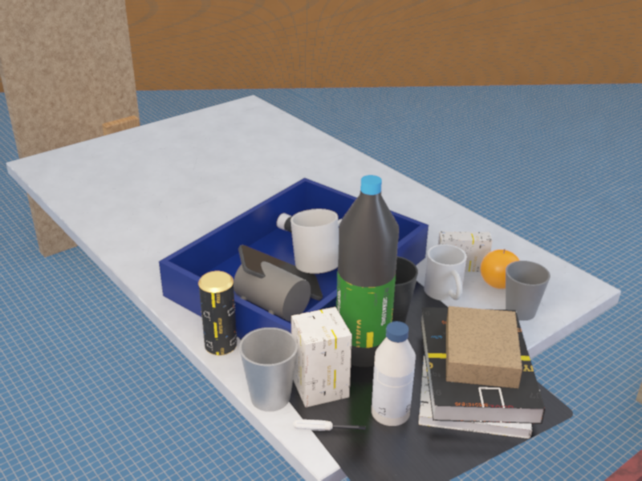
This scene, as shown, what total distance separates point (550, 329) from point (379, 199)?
425 millimetres

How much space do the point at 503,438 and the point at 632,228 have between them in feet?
8.412

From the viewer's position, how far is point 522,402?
108.4 centimetres

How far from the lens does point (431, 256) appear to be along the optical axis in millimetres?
1377

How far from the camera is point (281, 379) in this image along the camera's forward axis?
1.091 m

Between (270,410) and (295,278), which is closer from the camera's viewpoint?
(270,410)

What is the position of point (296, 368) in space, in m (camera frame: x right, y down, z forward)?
(-0.037, 0.192, 1.152)

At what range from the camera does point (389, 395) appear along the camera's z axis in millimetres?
1078

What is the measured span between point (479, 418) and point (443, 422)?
0.051 meters

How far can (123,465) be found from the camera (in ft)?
7.319

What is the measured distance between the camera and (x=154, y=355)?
2.637m

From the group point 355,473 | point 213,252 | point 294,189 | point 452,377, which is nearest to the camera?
point 355,473

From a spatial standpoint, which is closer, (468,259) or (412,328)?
(412,328)

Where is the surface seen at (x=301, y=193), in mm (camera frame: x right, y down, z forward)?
(-41, -97, 1584)

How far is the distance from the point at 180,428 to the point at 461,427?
143.5cm

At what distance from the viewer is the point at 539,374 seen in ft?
8.452

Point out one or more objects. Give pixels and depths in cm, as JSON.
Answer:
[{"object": "can", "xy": [218, 313], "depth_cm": 118.1}, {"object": "cup", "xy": [271, 377], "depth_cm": 108.2}]

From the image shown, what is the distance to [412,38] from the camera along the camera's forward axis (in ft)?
15.169
